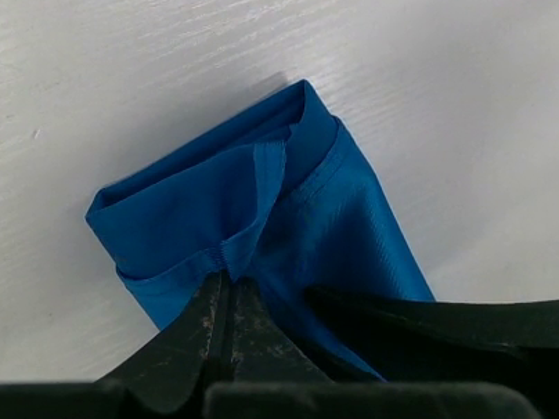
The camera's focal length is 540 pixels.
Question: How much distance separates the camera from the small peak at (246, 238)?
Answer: 0.146 metres

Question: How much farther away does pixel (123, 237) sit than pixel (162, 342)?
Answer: 0.058 metres

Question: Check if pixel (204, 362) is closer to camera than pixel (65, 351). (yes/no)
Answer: yes

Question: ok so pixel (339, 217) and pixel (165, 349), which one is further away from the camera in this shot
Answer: pixel (339, 217)

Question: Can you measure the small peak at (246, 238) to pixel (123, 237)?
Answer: 0.036 metres

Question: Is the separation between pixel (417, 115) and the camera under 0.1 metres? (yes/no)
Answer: no

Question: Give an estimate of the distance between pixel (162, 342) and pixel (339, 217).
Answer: 0.089 metres

